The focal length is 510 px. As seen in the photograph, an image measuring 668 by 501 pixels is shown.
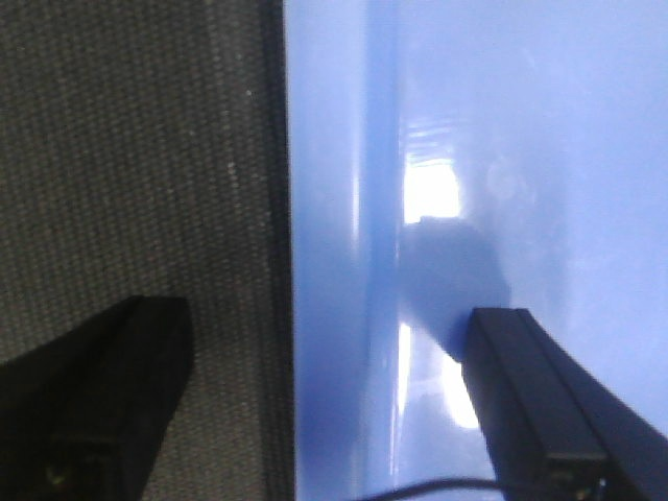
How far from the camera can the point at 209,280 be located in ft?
0.388

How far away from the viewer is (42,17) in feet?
0.349

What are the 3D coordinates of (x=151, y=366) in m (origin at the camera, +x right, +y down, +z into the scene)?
(-0.029, 0.024, 0.090)

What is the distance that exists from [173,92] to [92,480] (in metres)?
0.074

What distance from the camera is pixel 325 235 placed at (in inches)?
3.78

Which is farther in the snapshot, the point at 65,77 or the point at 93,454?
the point at 65,77

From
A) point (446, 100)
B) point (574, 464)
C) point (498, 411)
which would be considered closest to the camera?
point (574, 464)

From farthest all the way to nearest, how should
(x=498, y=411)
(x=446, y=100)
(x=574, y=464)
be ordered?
(x=446, y=100) > (x=498, y=411) > (x=574, y=464)

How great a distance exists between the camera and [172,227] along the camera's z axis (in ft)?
0.378

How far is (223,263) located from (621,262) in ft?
0.299

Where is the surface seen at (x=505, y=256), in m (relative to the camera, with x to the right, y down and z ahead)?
(0.042, 0.006, 0.118)

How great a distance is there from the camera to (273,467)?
12.8cm

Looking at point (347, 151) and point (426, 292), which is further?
point (426, 292)

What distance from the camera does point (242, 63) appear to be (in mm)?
107

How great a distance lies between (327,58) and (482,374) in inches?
2.60

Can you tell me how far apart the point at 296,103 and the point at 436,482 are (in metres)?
0.099

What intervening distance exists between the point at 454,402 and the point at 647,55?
8.9cm

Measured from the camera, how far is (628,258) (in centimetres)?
11.9

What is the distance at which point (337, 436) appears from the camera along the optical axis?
103mm

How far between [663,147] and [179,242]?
0.123 meters

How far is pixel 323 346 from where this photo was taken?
0.330ft

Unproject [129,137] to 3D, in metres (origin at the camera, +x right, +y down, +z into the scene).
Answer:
(-0.041, -0.020, 0.111)
